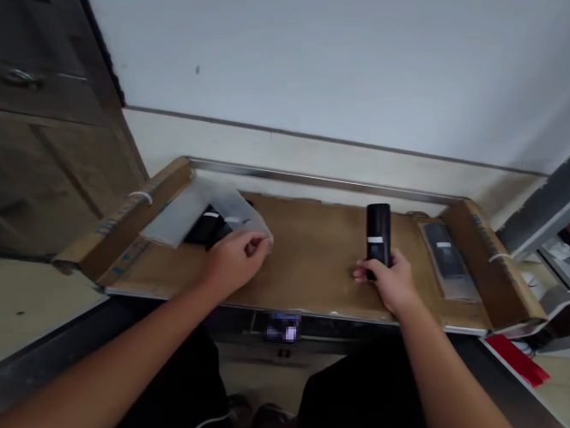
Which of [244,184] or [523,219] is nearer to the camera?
[523,219]

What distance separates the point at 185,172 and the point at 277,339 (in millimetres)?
513

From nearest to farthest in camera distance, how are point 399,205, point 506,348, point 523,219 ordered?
point 523,219
point 399,205
point 506,348

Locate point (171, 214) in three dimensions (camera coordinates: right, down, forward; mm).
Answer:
(-204, 1, 526)

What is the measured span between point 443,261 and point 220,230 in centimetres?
43.4

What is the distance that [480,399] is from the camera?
0.27 metres

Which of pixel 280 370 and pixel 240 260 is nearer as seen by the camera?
pixel 240 260

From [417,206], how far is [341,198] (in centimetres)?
18.5

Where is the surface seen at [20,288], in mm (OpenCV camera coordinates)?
(-853, 325, 1006)

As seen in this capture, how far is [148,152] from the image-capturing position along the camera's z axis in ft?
1.97

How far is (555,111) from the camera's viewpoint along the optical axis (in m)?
0.40

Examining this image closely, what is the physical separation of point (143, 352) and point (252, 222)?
277 millimetres

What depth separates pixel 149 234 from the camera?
0.49 meters

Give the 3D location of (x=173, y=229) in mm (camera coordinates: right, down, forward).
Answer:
(-191, 36, 502)

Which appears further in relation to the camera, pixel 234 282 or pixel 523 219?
pixel 523 219

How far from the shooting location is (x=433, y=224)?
0.57 m

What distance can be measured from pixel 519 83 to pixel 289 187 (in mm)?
466

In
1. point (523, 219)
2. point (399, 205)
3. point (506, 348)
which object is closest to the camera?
point (523, 219)

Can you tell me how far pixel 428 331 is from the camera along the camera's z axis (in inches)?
12.93

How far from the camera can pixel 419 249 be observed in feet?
1.73

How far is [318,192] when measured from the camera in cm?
60.7

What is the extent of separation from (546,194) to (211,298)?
553 mm

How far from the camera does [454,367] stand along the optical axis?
0.970 ft
